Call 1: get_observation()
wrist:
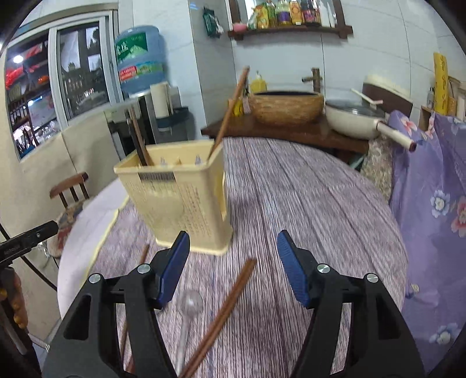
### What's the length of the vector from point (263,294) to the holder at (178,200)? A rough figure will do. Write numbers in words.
sixteen centimetres

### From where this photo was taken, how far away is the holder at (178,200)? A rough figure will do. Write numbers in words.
twenty-one centimetres

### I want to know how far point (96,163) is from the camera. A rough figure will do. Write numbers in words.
eighty-two centimetres

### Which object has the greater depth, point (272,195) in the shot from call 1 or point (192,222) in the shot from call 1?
point (272,195) in the shot from call 1

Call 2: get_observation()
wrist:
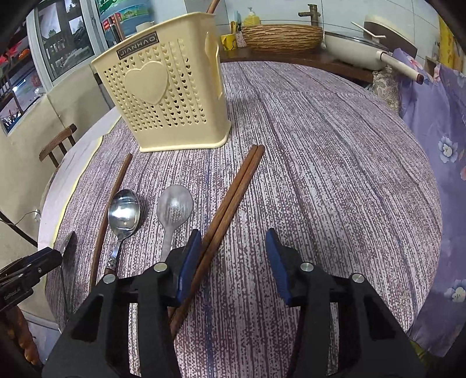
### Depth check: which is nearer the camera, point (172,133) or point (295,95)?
point (172,133)

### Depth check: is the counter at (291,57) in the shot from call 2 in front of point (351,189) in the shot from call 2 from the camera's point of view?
no

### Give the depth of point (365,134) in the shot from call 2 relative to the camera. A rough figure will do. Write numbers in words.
nineteen centimetres

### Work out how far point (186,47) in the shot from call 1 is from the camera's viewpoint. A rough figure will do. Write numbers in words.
sixty-nine centimetres

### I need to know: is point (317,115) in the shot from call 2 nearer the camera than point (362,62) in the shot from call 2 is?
yes

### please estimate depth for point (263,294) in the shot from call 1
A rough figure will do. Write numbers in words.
twenty centimetres

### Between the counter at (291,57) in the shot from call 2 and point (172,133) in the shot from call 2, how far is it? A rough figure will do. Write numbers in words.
sixty-two centimetres

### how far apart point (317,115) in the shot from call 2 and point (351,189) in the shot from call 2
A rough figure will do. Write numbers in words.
fourteen centimetres

